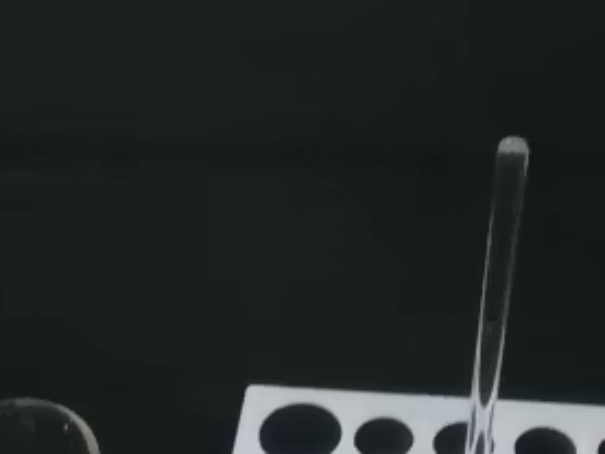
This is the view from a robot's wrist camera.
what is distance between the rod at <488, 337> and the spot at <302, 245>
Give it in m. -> 0.298 m
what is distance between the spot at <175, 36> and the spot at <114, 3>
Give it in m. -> 0.058 m
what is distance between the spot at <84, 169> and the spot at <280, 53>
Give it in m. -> 0.146 m
